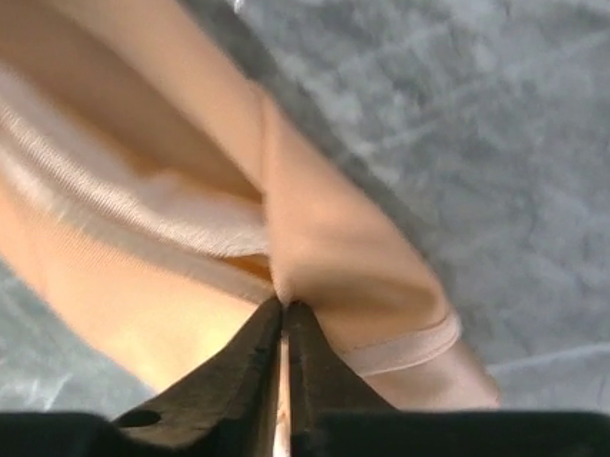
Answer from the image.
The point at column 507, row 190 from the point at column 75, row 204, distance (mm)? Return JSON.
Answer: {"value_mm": 104}
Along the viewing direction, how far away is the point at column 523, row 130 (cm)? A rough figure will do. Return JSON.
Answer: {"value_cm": 12}
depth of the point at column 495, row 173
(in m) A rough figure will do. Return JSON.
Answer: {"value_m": 0.13}
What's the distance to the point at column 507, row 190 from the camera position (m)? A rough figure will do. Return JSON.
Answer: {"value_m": 0.13}
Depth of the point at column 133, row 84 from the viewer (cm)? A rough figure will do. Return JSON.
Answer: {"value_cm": 13}
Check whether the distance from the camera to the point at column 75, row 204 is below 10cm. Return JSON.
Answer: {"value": false}
